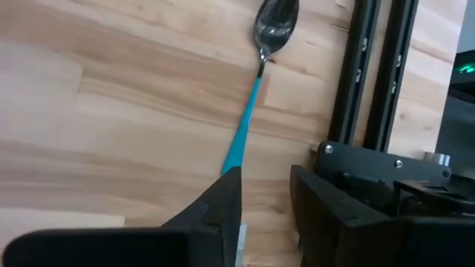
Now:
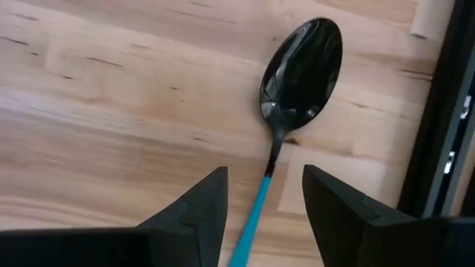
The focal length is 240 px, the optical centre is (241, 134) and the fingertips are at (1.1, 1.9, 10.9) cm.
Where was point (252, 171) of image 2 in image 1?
[248, 76]
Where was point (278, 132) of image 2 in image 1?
[265, 50]
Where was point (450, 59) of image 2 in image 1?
[356, 20]
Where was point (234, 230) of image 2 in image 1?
[237, 115]
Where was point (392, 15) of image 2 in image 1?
out of view
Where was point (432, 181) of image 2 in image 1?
[349, 87]
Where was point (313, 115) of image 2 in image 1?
[284, 40]
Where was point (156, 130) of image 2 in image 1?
[191, 45]
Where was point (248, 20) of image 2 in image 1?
out of view
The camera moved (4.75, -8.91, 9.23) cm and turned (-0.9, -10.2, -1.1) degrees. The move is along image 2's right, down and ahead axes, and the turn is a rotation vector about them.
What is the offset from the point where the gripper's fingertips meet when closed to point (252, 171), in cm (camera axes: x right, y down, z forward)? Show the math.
Same point in image 1: (248, 76)
Lens distortion: small
With the camera's turn undone = (248, 76) rotated by (0.9, 10.2, 1.1) degrees = (293, 71)
Shift in y = 71 - 171 = -100 px
Pixels from centre = 71 - 134 = -63 px
Depth = (focal length * move down - pixels from centre * move ahead) / shift = (240 * (-8.91) - (-63) * 9.23) / (-100) = (-2138.4 - (-581.49)) / (-100) = -1556.91 / (-100) = 15.6 cm
Right of the camera = (x - centre x) * depth / focal length = (252 - 241) * 15.6 / 240 = 0.7 cm
Down from the camera = (y - centre y) * depth / focal length = (171 - 134) * 15.6 / 240 = 2.4 cm
Offset = (right, down, depth) - fingertips = (0.7, 2.4, 15.6) - (1.1, 1.9, 10.9) = (-0.4, 0.5, 4.7) cm
Would closing now pinch that exact spot? no
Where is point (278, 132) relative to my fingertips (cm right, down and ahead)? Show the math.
Same point in image 1: (265, 50)
Lens distortion: small
With the camera's turn undone = (265, 50) rotated by (0.9, 10.2, 1.1) degrees = (311, 44)
Shift in y = 44 - 132 = -88 px
Pixels from centre = 44 - 134 = -90 px
Depth = (focal length * move down - pixels from centre * move ahead) / shift = (240 * (-8.91) - (-90) * 9.23) / (-88) = (-2138.4 - (-830.7)) / (-88) = -1307.7 / (-88) = 14.9 cm
Right of the camera = (x - centre x) * depth / focal length = (278 - 241) * 14.9 / 240 = 2.3 cm
Down from the camera = (y - centre y) * depth / focal length = (132 - 134) * 14.9 / 240 = -0.1 cm
Offset = (right, down, depth) - fingertips = (2.3, -0.1, 14.9) - (1.1, 1.9, 10.9) = (1.2, -2.0, 4.0) cm
Would closing now pinch that exact spot? no
